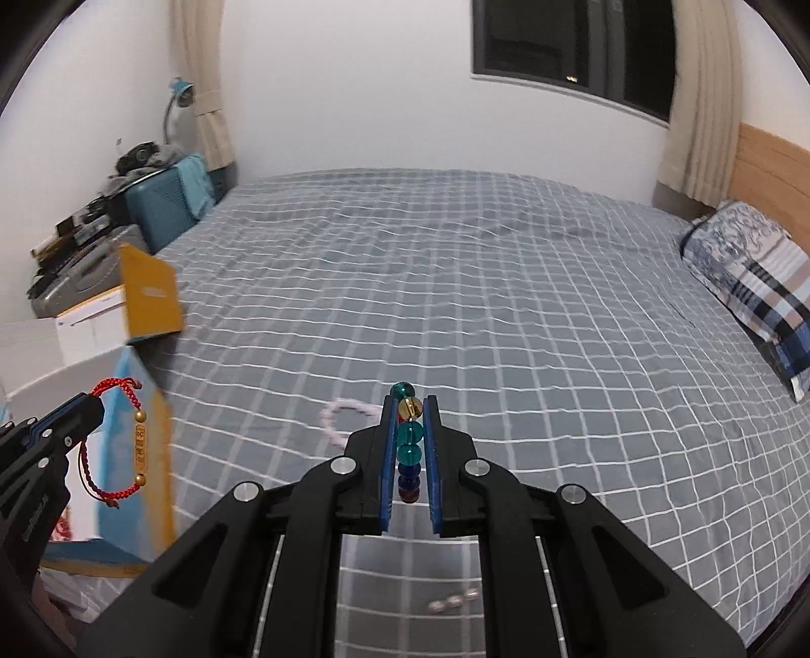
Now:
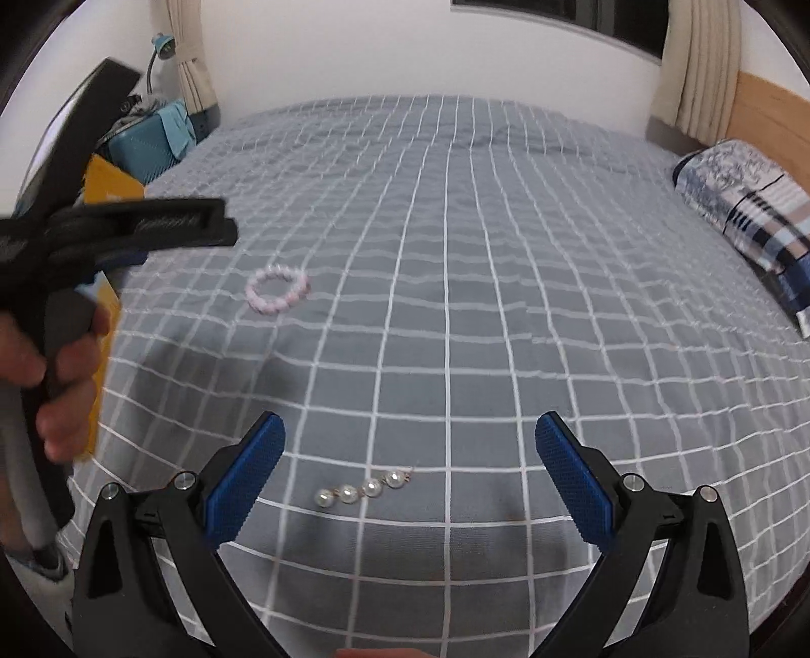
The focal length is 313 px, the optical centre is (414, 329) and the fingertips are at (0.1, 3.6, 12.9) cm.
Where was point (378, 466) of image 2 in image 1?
[475, 578]
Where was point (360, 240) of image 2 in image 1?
[422, 365]
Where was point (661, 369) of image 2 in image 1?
[670, 473]
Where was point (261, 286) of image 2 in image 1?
[337, 417]
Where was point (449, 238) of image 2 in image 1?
[501, 364]
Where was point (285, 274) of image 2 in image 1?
[360, 407]
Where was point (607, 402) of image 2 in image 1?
[630, 510]
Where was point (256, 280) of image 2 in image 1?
[331, 412]
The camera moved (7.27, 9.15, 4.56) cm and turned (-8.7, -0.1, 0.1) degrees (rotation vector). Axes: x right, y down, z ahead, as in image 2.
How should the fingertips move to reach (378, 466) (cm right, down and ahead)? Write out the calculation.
Same point in image 1: (475, 578)
Lens distortion: too large to triangulate
Depth ≈ 18.1 cm
Right of the camera ≈ -2.2 cm
Down from the camera ≈ 8.5 cm
Offset = (right, down, depth) − fingertips = (-2.2, 8.5, 18.1) − (0.1, 3.6, 12.9) = (-2.3, 4.9, 5.2) cm
Between the fingers? no
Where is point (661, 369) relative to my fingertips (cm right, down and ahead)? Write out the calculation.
Same point in image 1: (670, 473)
Lens distortion: too large to triangulate
Depth ≈ 22.2 cm
Right of the camera ≈ 23.0 cm
Down from the camera ≈ 3.7 cm
Offset = (right, down, depth) − fingertips = (23.0, 3.7, 22.2) − (0.1, 3.6, 12.9) = (22.9, 0.1, 9.3) cm
Between the fingers? no
